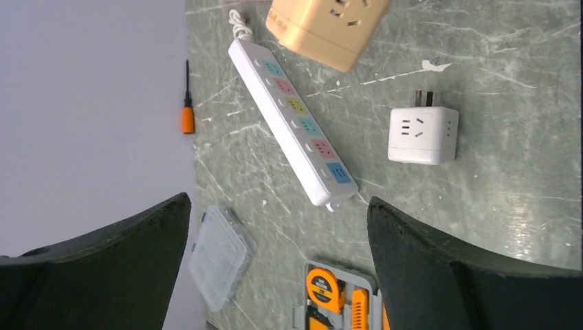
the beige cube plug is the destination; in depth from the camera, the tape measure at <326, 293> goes closer
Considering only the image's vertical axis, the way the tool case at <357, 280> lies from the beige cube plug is down.
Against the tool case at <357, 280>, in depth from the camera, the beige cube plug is closer.
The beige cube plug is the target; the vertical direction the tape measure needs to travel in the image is up.
